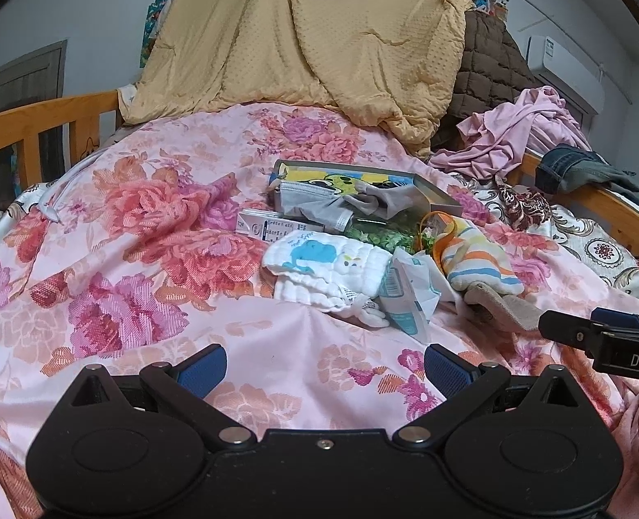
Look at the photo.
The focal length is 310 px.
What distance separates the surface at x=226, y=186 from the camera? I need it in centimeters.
44.4 cm

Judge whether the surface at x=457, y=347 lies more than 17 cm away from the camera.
yep

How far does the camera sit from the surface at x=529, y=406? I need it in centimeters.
5.9 cm

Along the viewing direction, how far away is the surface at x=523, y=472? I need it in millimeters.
38 mm

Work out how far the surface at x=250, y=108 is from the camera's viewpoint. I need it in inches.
31.9 in

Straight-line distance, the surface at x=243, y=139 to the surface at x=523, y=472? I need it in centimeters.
78.3 cm

